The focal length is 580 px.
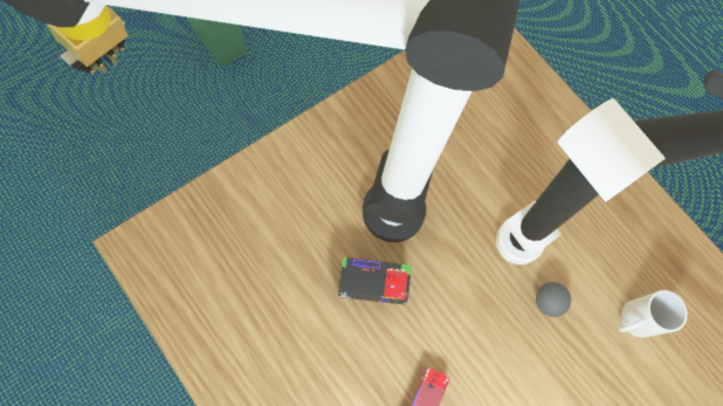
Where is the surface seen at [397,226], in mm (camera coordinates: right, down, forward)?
(70, 45, 1133)

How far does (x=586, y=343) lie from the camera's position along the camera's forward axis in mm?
1109

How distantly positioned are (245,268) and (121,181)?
102.7 cm

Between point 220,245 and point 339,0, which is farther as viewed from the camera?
point 220,245

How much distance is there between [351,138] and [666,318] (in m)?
0.72

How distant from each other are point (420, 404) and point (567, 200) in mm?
502

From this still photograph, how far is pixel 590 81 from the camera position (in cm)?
215.5

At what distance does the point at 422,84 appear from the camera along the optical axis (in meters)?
0.63

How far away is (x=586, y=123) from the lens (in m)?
0.55

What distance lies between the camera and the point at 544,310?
1084 millimetres

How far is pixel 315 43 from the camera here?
2.16 m

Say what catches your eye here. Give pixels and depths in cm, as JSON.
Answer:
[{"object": "mug", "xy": [661, 311], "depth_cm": 110.1}, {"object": "box", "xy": [374, 281], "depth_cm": 106.8}, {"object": "ball", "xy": [553, 298], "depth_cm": 106.8}]

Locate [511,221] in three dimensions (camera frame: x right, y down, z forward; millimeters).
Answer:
(278, 35, 1058)

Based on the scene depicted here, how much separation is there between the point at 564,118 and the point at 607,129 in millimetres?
753

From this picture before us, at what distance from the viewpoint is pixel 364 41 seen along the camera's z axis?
57.4cm

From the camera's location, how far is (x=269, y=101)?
81.98 inches
